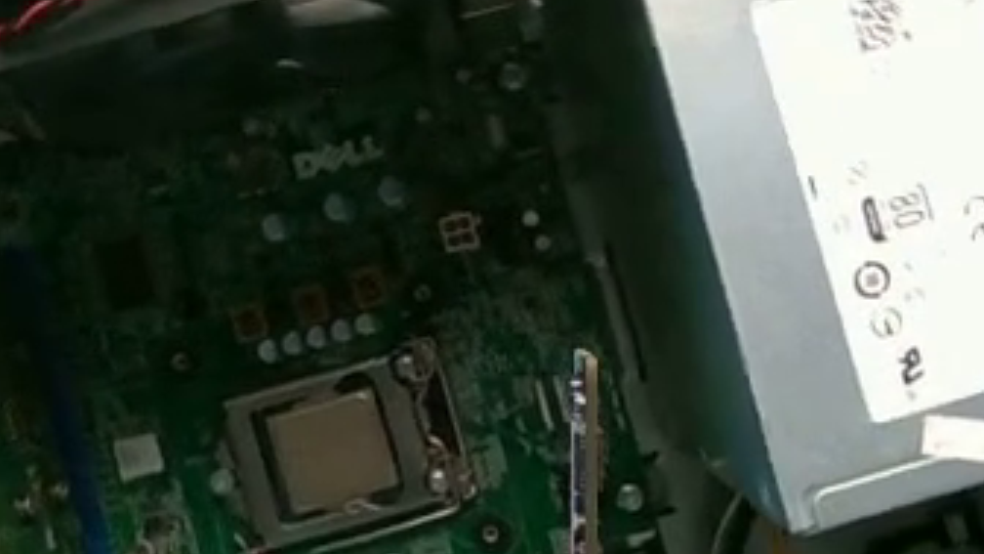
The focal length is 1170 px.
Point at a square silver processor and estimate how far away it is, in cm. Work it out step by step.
Pixel: (349, 449)
Edges: (237, 481), (455, 421)
Apparent span = √((455 − 237)² + (481 − 421)²) = 226 px
True span ≈ 6.6 cm
Depth = focal length × true span ÷ apparent span = 1170 × 6.6 ÷ 226 = 34.2 cm
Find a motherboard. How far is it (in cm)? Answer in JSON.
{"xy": [174, 411], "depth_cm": 34.5}
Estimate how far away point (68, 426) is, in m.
0.343
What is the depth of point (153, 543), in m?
0.344
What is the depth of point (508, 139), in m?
0.349
